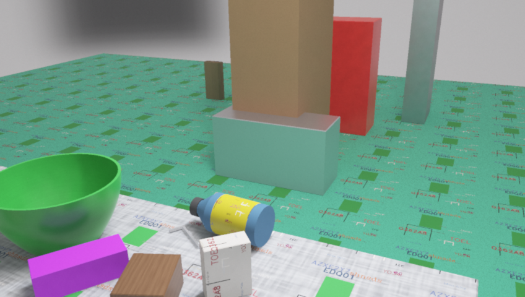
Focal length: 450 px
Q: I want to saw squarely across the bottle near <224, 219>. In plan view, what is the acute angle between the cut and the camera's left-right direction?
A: Approximately 60 degrees
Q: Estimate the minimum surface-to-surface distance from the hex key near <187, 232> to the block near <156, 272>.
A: Approximately 0.077 m
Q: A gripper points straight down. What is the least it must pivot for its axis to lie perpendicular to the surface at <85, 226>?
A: Approximately 68 degrees
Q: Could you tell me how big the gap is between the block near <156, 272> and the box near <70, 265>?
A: Approximately 0.021 m
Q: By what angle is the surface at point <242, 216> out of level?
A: Approximately 47 degrees
